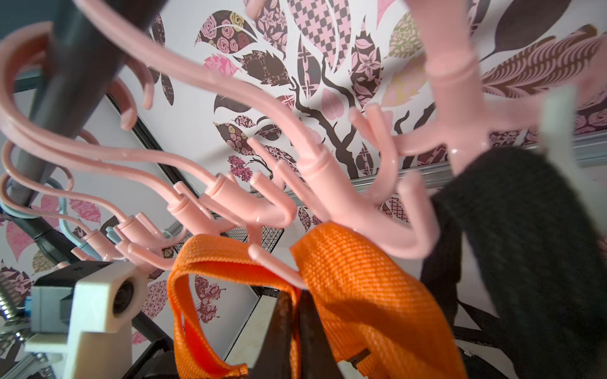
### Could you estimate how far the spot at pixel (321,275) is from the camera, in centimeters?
9

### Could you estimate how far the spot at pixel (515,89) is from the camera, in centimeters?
29

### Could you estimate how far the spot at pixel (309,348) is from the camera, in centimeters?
6

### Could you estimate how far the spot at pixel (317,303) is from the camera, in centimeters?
9

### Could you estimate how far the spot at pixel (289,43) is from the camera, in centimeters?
37

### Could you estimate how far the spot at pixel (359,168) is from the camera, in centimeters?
46

